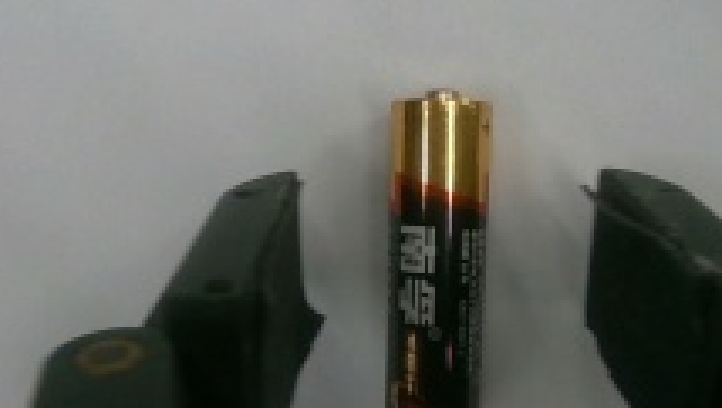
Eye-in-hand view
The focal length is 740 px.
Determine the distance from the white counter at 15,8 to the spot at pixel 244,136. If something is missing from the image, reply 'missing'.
4.0 centimetres
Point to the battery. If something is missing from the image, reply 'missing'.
436,264
